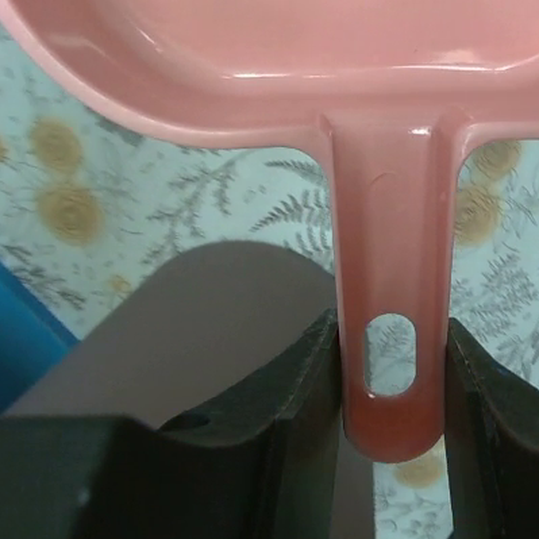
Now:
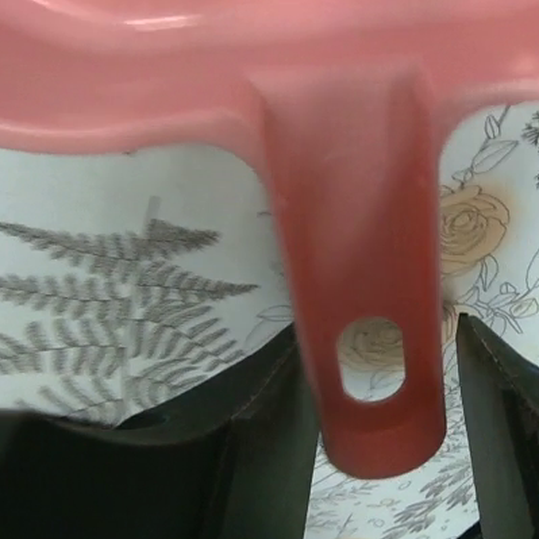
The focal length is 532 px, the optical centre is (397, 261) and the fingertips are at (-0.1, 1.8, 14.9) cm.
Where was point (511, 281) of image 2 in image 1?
[525, 186]
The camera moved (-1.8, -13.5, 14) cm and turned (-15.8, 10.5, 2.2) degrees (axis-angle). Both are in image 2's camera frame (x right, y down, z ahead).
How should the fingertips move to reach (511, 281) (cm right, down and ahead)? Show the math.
Same point in image 1: (525, 186)
Lens distortion: small
Without the rotation = (525, 186) rotated by (15.8, -10.5, -2.2) degrees = (425, 27)
Shift in y = 27 - 281 = -254 px
Pixels from centre = 27 - 261 = -234 px
Depth = (focal length × move down - pixels from centre × move ahead) / shift = (532 × (-13.5) - (-234) × 14) / (-254) = (-7182 - (-3276)) / (-254) = -3906 / (-254) = 15.4 cm
Right of the camera = (x - centre x) × depth / focal length = (511 - 397) × 15.4 / 532 = 3.3 cm
Down from the camera = (y - centre y) × depth / focal length = (281 - 261) × 15.4 / 532 = 0.6 cm
From the fingertips = (right, down, depth) - fingertips = (3.3, 0.6, 15.4) - (-0.1, 1.8, 14.9) = (3.4, -1.2, 0.5) cm
Between the fingers? maybe
